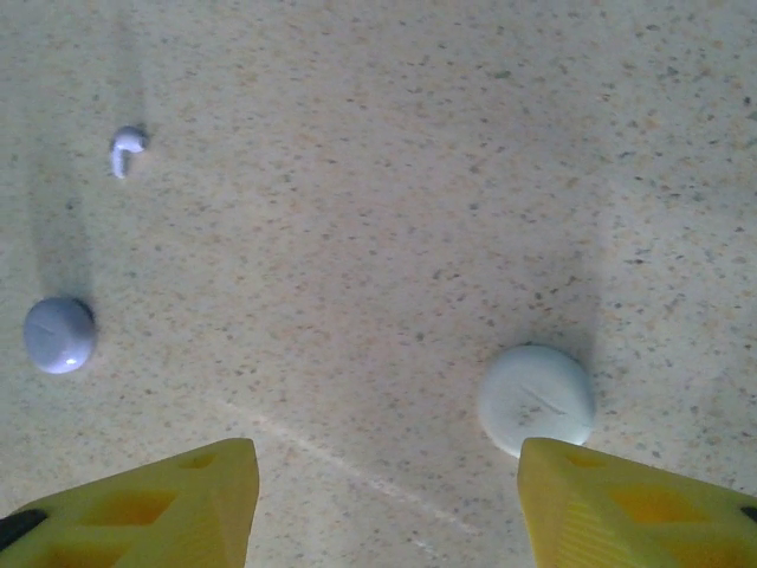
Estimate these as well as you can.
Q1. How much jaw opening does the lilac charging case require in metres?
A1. 0.047

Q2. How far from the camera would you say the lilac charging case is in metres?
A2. 0.287

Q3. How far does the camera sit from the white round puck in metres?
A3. 0.191

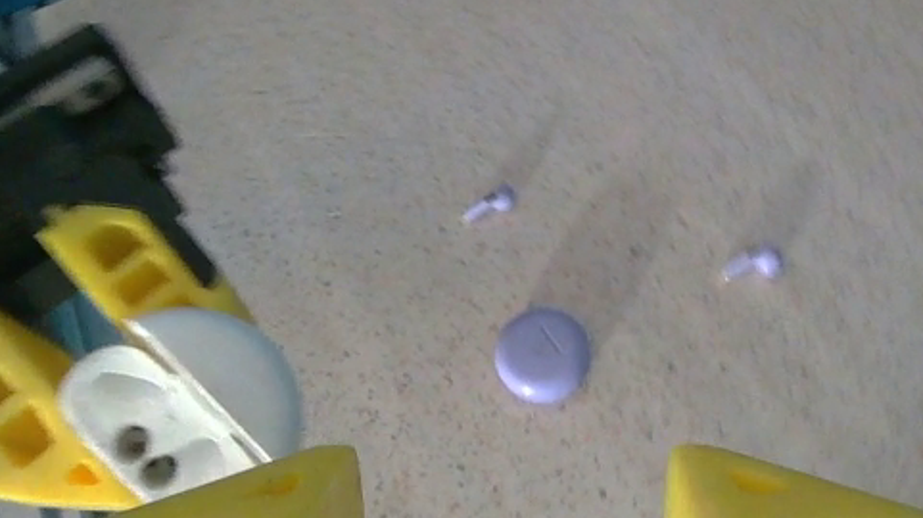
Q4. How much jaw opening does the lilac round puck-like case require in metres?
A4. 0.048

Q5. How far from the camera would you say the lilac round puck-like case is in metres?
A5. 0.381

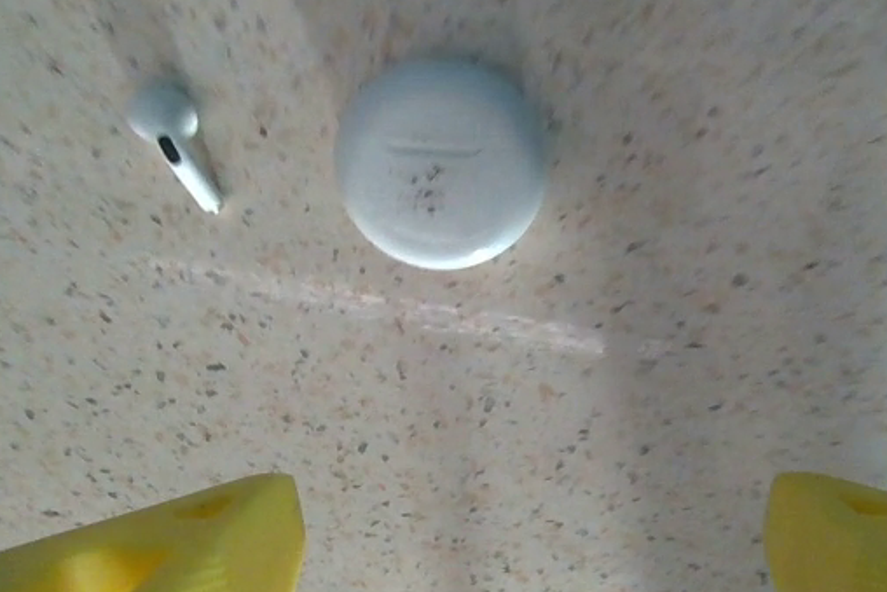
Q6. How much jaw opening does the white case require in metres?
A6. 0.049

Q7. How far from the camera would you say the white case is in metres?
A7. 0.154

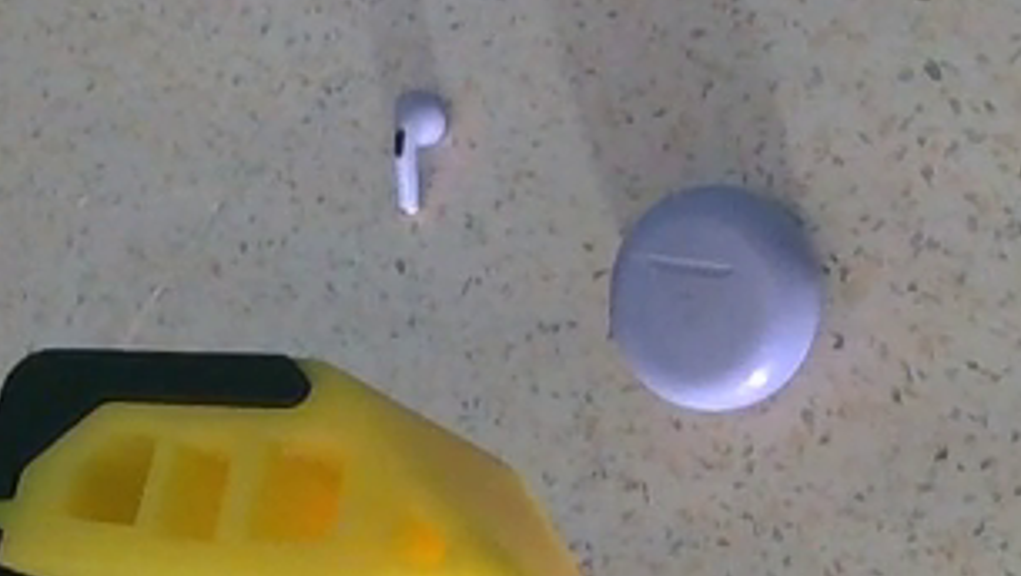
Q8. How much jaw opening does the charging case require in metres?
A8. 0.048

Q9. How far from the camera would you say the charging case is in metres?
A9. 0.280

